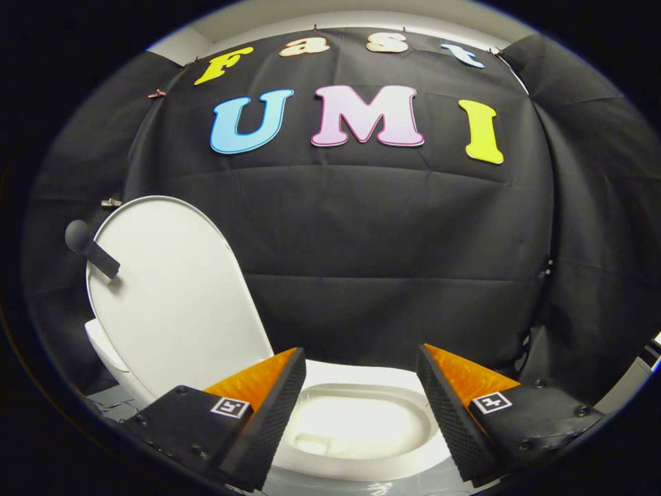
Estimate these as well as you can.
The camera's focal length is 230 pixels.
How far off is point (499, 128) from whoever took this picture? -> 58.0 cm.
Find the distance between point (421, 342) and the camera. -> 68.6 cm.
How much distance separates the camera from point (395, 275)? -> 68.0 cm.
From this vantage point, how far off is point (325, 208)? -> 69.0 cm.
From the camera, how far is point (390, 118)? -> 63.7 cm.
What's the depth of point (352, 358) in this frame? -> 71.6 cm.
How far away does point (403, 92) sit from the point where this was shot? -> 61.4 cm.
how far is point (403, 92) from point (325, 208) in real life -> 57.1 cm.
